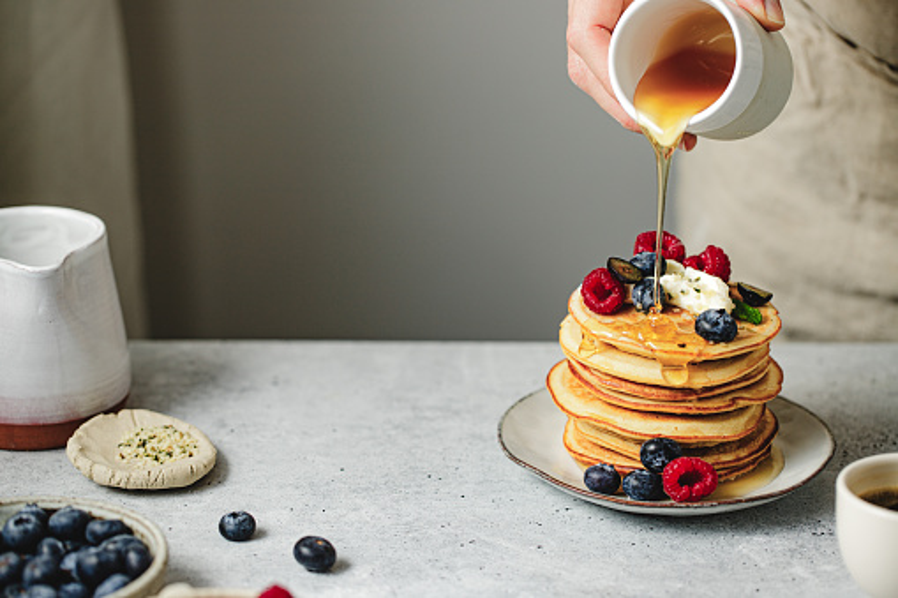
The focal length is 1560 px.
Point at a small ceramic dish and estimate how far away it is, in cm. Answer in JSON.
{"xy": [126, 473], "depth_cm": 74.6}
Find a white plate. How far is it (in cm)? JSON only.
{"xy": [563, 473], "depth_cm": 74.6}
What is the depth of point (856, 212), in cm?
99.1
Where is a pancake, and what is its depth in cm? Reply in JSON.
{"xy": [648, 420], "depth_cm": 72.9}
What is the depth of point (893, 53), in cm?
94.7
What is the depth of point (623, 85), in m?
0.73
